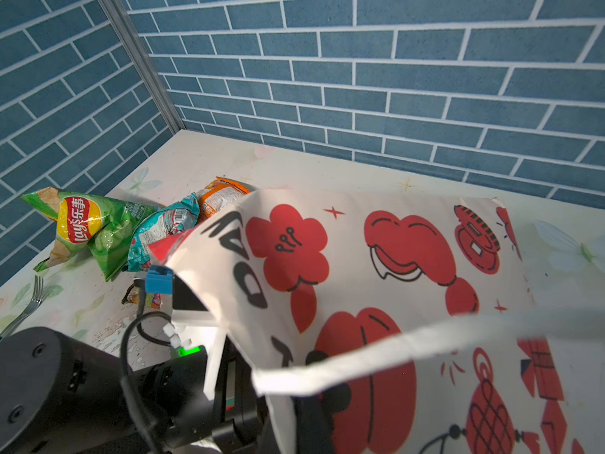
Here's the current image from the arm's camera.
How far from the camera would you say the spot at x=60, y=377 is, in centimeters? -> 11.3 centimeters
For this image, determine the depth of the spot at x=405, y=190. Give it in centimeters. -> 47.7 centimeters
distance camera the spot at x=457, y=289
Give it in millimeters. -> 155 millimeters
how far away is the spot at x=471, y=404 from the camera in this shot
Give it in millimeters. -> 122 millimeters
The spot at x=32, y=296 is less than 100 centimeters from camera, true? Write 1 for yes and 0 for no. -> 1
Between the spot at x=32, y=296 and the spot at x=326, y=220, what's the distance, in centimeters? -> 61.8 centimeters
